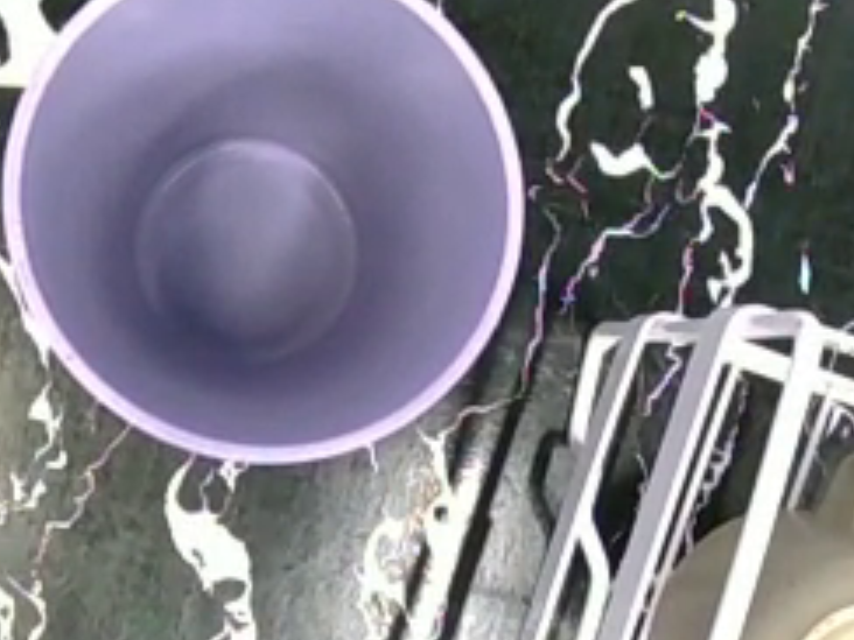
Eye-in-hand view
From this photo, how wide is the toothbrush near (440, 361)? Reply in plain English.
I can't see the toothbrush here.

Point to a lavender tumbler, then give the depth in millimeters.
(260, 197), 352 mm

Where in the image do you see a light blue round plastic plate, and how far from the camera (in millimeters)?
I can't spot any light blue round plastic plate.

